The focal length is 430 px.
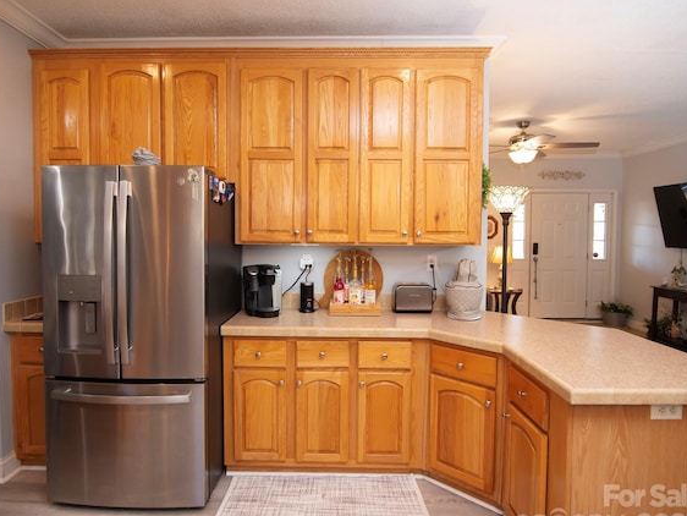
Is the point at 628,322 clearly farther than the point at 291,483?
Yes

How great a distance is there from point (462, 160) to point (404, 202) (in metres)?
0.43

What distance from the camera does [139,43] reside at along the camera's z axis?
2.87m

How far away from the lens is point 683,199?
206 inches

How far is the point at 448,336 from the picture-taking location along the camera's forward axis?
229 cm

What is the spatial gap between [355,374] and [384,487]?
2.07 ft

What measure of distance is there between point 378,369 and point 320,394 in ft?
1.14

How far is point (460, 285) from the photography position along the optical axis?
261cm

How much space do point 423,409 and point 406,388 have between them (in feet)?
0.51

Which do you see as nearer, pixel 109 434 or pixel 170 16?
pixel 109 434

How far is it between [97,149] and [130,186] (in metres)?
0.86

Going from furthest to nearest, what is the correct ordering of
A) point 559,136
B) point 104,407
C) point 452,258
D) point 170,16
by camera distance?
1. point 559,136
2. point 452,258
3. point 170,16
4. point 104,407

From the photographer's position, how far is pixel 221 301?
2.41 metres

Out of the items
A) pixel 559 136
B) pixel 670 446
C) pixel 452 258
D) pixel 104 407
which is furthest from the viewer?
pixel 559 136

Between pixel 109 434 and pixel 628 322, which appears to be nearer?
pixel 109 434

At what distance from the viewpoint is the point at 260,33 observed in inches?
109

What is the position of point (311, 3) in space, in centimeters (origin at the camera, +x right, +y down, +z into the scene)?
(-18, -141, 241)

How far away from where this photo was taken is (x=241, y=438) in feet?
7.92

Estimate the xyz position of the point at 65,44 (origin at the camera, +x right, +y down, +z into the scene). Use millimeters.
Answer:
(-1832, -1404, 2841)

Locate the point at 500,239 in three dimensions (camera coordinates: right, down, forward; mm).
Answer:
(2375, -284, 6571)

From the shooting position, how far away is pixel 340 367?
2.40 m

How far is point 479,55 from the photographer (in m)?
2.60

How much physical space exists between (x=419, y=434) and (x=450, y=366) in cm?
45
